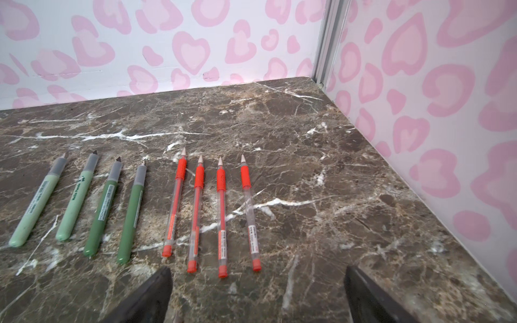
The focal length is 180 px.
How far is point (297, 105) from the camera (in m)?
0.345
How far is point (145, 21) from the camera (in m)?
0.329
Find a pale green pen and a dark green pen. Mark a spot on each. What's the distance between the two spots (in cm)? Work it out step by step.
Pale green pen: pixel (79, 191), depth ≈ 21.1 cm
Dark green pen: pixel (137, 191), depth ≈ 21.1 cm
Gap across the image ≈ 6.8 cm
Depth gap = 21.1 - 21.1 = 0.0 cm
Total distance = sqrt(gap across the image^2 + depth gap^2) = sqrt(6.8^2 + 0.0^2) = 6.8 cm
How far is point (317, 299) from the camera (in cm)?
15.3
